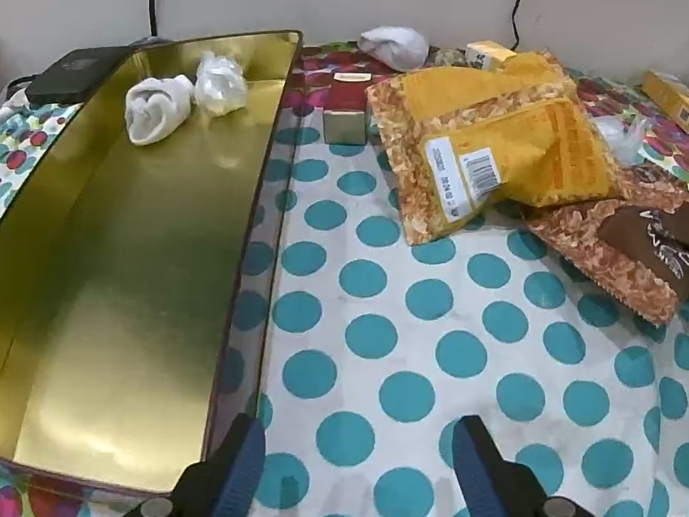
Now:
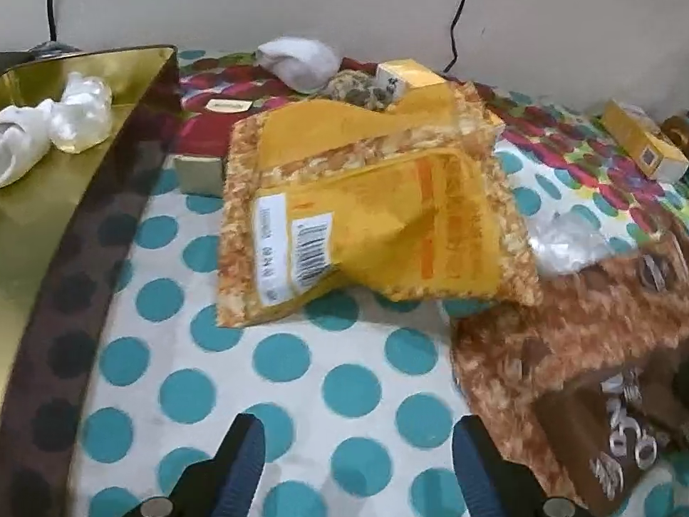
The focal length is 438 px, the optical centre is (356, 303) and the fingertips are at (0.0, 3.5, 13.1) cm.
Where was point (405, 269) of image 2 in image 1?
[544, 183]
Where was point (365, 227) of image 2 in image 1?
[519, 154]
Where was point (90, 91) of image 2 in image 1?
[227, 66]
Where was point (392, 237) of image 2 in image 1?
[538, 160]
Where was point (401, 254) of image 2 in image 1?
[541, 172]
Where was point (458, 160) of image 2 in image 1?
[570, 105]
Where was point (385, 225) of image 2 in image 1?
[532, 152]
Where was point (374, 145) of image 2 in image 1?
[512, 98]
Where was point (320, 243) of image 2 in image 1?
[488, 169]
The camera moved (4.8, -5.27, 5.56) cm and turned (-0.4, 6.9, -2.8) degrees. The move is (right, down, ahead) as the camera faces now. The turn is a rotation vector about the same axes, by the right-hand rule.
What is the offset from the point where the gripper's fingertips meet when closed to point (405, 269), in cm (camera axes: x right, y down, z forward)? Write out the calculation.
Match in image 1: (544, 183)
Lens distortion: too large to triangulate
Depth by eye ≈ 17.5 cm
Right of the camera = (x - centre x) · depth / focal length = (405 - 356) · 17.5 / 438 = 2.0 cm
Down from the camera = (y - centre y) · depth / focal length = (269 - 303) · 17.5 / 438 = -1.4 cm
From the fingertips = (right, down, depth) - fingertips = (2.0, -1.4, 17.5) - (0.0, 3.5, 13.1) = (2.0, -4.9, 4.4) cm
Would the fingertips close on that exact spot? no
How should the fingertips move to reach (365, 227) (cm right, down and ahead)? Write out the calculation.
Match in image 1: (519, 154)
Lens distortion: too large to triangulate
Depth by eye ≈ 17.3 cm
Right of the camera = (x - centre x) · depth / focal length = (365 - 356) · 17.3 / 438 = 0.4 cm
Down from the camera = (y - centre y) · depth / focal length = (227 - 303) · 17.3 / 438 = -3.0 cm
From the fingertips = (right, down, depth) - fingertips = (0.4, -3.0, 17.3) - (0.0, 3.5, 13.1) = (0.4, -6.5, 4.2) cm
Would the fingertips close on that exact spot? no
